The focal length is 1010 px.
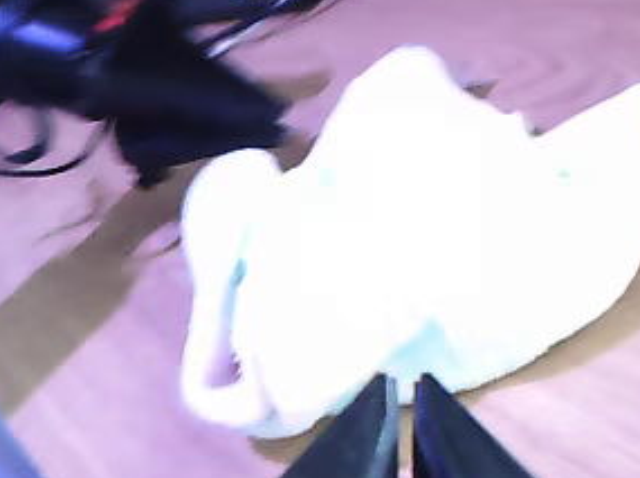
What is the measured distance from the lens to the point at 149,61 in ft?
1.572

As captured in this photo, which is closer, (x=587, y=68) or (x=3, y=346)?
(x=587, y=68)

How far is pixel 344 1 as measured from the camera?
0.703m

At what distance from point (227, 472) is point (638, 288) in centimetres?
16.2

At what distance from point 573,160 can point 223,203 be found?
0.140 metres

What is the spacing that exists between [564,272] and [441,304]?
0.143ft

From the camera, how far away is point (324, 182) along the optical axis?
370mm

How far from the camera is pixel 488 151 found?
34.4 cm

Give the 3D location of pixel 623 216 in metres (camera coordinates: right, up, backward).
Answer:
(0.107, 0.008, -0.353)

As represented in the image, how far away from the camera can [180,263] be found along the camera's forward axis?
0.528 metres

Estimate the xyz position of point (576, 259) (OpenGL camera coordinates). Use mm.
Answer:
(86, -7, -336)

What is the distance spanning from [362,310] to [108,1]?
213 mm

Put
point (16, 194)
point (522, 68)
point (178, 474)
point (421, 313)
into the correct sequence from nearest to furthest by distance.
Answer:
point (421, 313), point (178, 474), point (522, 68), point (16, 194)

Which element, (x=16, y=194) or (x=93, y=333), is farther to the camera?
(x=16, y=194)

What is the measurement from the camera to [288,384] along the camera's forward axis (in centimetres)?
34.1

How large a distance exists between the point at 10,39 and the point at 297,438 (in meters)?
0.248

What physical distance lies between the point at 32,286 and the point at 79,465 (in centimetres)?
19.5

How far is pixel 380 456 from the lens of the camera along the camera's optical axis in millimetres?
106

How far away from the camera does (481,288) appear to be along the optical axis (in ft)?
1.074

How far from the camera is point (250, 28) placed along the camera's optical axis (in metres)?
0.768

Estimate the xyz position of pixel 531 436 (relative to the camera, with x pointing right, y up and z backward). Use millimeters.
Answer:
(65, -60, -310)

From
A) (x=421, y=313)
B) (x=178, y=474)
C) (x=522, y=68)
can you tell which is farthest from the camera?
(x=522, y=68)

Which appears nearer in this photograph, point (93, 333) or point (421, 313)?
point (421, 313)
